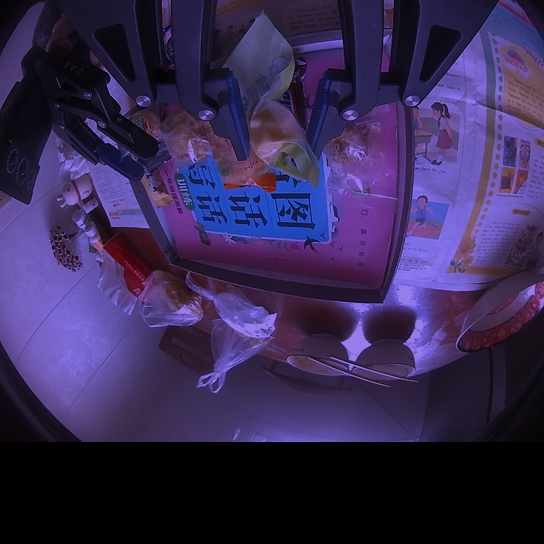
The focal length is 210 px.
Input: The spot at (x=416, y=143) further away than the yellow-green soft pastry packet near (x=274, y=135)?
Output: Yes
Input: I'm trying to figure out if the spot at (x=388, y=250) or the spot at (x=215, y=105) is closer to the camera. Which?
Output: The spot at (x=215, y=105) is nearer.
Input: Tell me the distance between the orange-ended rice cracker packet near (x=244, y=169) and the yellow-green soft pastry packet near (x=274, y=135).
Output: 2 inches or so.
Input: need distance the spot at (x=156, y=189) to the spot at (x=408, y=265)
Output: Approximately 12 inches.
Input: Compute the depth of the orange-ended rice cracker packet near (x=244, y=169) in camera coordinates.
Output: 6 inches from the camera.
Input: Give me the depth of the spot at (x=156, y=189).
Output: I'd say 8 inches.
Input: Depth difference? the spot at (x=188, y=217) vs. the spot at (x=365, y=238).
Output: The spot at (x=188, y=217) sits 3 inches further back.
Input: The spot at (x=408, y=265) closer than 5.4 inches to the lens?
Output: No
